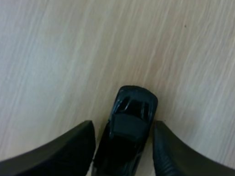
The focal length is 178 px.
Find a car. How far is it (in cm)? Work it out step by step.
Position in the image: (130, 115)
Edge pixels: (104, 128), (145, 142)
Size in pixels = sqrt((145 - 104)**2 + (142 - 128)**2) = 43 px
True size ~ 2.8 cm
Distance = focal length * true size / size in pixels = 178 * 2.8 / 43 = 11.6 cm
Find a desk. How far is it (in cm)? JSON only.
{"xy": [206, 36], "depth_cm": 12.7}
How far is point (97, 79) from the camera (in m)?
0.126
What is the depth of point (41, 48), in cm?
12.4
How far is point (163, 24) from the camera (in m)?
0.126
